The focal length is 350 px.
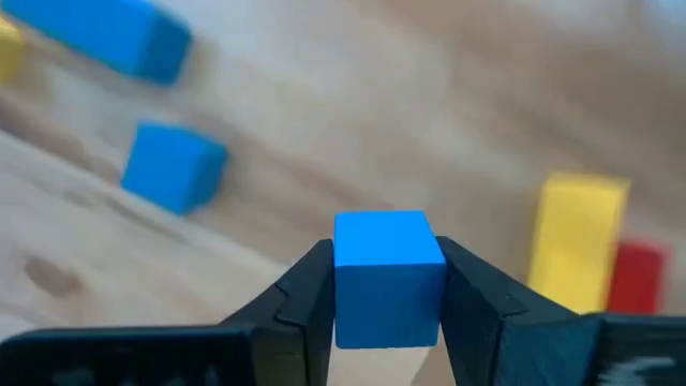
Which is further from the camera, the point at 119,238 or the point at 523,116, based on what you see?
the point at 119,238

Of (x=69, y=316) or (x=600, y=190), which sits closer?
(x=600, y=190)

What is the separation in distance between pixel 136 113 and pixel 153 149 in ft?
0.138

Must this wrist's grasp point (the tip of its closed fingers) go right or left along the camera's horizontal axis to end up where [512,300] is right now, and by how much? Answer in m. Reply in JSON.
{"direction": "right", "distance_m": 0.021}

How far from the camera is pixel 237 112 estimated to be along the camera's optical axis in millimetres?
176

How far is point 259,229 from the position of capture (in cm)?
18.5

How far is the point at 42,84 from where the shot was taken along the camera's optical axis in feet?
0.589

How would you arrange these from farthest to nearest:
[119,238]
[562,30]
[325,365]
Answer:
[119,238], [562,30], [325,365]

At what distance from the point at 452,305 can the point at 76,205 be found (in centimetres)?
20.5

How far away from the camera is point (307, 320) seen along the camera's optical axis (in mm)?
65

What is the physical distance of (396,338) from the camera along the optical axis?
3.82 inches

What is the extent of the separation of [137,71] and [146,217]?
79 millimetres

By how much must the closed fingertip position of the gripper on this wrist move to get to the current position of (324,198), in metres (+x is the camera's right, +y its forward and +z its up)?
(-0.024, 0.071, 0.016)

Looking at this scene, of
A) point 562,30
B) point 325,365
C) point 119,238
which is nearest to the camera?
point 325,365

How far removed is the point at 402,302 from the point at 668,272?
0.564ft

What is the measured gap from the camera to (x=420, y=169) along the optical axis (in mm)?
176

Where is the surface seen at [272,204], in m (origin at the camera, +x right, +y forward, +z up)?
(-0.040, 0.182, -0.005)

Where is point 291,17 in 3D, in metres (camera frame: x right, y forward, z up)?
(-0.029, 0.168, 0.086)

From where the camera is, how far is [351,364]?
19.4 cm

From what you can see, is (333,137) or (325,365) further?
(333,137)

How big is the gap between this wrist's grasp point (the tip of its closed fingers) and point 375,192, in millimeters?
72

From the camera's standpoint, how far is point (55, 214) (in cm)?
19.0

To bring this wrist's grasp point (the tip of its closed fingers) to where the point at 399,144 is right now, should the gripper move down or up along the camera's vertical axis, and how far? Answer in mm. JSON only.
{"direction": "up", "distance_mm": 44}

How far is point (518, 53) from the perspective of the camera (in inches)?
6.50

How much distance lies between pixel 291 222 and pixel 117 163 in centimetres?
9.8

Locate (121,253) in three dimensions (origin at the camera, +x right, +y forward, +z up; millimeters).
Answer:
(-127, 191, -33)

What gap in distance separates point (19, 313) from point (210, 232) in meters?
0.128
